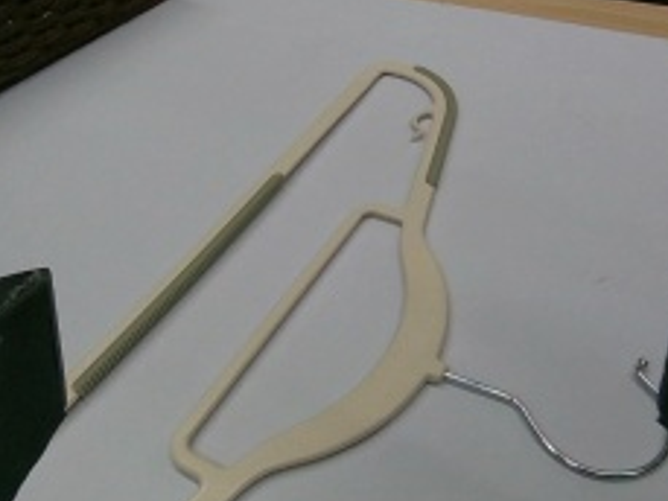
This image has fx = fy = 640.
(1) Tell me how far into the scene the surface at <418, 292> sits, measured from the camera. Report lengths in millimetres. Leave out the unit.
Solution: 267
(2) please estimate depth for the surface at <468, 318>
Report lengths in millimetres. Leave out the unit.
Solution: 257
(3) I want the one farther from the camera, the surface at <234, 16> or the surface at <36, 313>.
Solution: surface at <234, 16>
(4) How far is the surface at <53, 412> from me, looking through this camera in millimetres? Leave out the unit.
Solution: 86
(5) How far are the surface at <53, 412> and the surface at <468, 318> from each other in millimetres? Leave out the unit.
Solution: 194
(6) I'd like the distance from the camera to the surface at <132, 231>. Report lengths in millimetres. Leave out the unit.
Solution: 316
